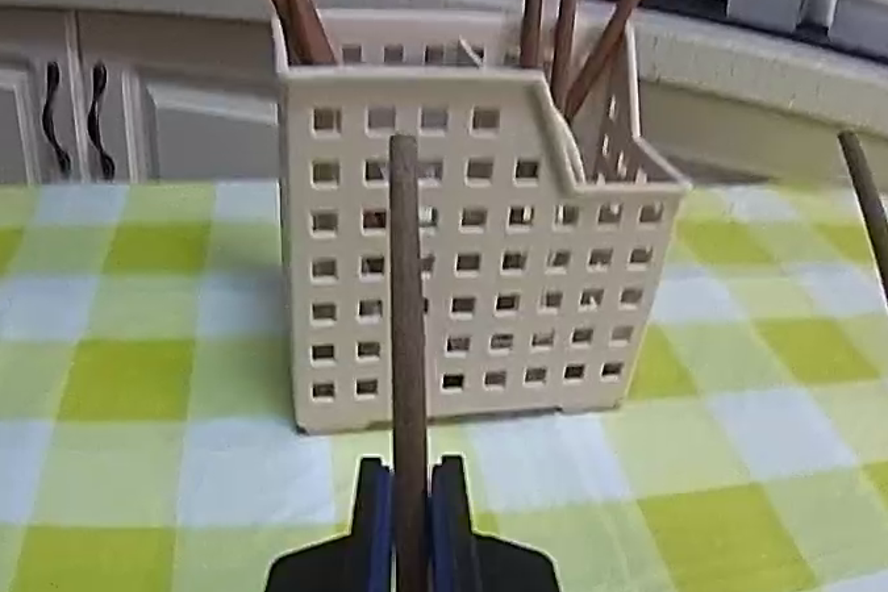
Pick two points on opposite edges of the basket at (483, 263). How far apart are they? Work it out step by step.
Real size ≈ 14.2 cm
Edge pixels: (283, 239), (675, 223)
Size in pixels = √((675 − 283)² + (239 − 223)²) = 392 px
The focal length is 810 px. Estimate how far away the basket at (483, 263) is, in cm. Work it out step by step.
Depth = focal length × real size / size in pixels = 810 × 14.2 / 392 = 29.3 cm
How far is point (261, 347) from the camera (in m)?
0.36
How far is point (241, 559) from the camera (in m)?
0.26
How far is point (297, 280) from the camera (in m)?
0.27
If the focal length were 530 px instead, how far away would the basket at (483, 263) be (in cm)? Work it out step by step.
Depth = focal length × real size / size in pixels = 530 × 14.2 / 392 = 19.2 cm
